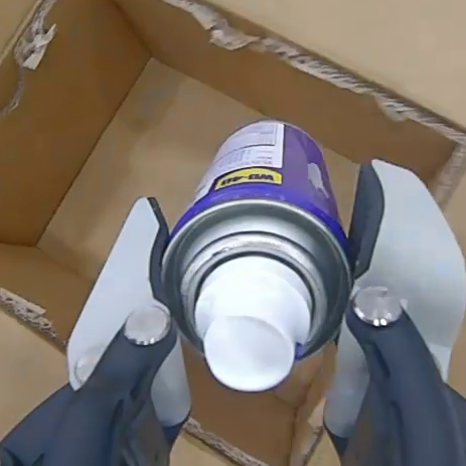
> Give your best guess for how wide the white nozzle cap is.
0.8 in
